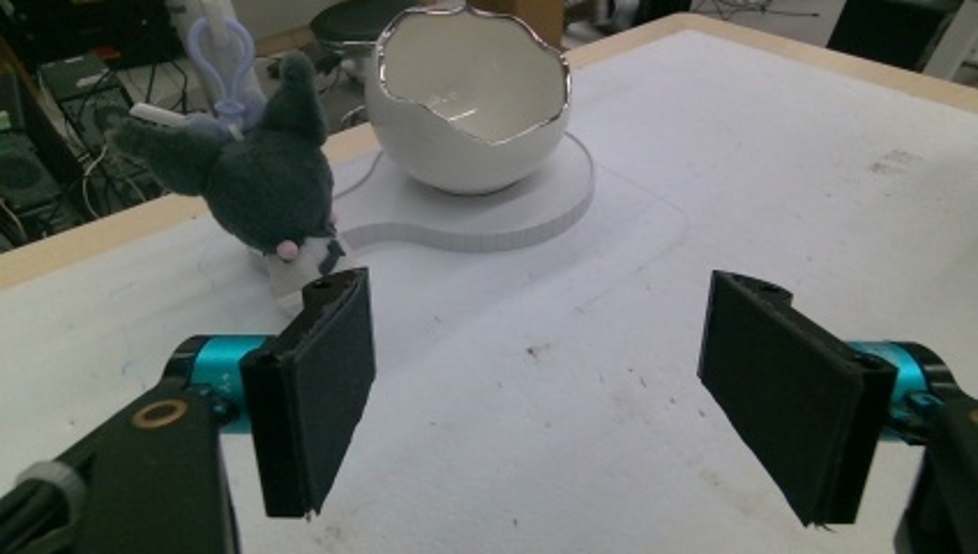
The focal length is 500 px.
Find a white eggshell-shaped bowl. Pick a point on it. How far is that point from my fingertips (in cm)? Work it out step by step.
Where the fingertips would meet: at (531, 310), depth ≈ 11.4 cm
White eggshell-shaped bowl: at (467, 84), depth ≈ 37.6 cm
Ahead = object depth - fingertip depth = 37.6 - 11.4 = 26.2 cm
Right of the fingertips ≈ -2.6 cm
Down from the fingertips ≈ -15.2 cm
Distance = sqrt(ahead^2 + right^2 + down^2) = sqrt(26.2^2 + (-2.6)^2 + (-15.2)^2) = 30.4 cm
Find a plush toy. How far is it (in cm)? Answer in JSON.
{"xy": [259, 174], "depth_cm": 23.3}
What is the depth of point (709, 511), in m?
0.208
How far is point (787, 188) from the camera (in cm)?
37.2
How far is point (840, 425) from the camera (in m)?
0.066
